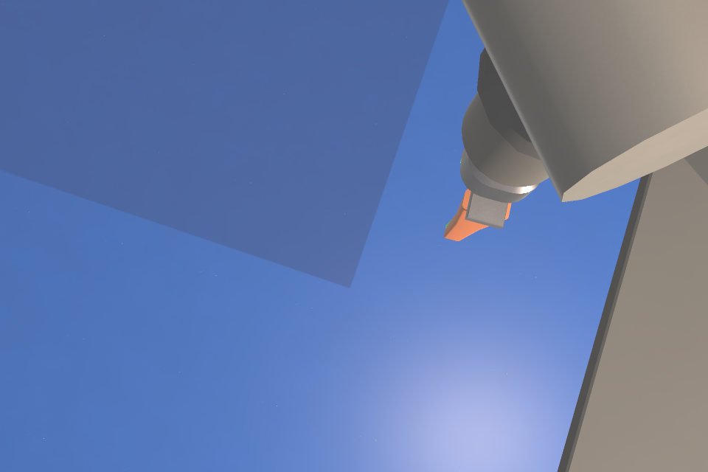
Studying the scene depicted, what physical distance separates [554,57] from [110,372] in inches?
43.89

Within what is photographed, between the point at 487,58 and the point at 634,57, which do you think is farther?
the point at 487,58

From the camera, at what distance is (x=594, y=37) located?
307 mm

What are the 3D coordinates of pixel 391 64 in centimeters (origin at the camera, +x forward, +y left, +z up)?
(141.0, -5.9, 27.3)

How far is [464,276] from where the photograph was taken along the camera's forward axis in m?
1.341

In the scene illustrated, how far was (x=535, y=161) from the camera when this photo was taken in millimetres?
440

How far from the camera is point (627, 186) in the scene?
1370 millimetres

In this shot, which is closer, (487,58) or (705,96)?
(705,96)

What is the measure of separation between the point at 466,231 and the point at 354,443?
2.577ft

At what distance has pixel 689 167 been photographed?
72.9cm

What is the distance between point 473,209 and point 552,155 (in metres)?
0.172

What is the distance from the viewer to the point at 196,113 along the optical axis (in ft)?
4.571

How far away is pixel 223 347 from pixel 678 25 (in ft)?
3.582

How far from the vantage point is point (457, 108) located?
4.579 feet

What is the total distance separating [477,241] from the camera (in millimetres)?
1352

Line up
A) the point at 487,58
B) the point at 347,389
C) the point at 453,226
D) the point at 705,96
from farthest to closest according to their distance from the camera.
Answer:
the point at 347,389 → the point at 453,226 → the point at 487,58 → the point at 705,96

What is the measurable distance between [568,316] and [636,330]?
0.637m

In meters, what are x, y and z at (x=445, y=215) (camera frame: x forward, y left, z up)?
(1.360, -0.140, 0.031)

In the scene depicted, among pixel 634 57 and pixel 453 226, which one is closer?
pixel 634 57

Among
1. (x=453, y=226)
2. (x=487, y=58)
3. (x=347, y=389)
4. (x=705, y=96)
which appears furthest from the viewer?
(x=347, y=389)

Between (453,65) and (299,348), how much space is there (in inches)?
20.02

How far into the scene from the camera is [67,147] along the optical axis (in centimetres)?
138.2

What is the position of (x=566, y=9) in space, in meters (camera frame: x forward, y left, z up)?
(0.312, -0.075, 0.080)
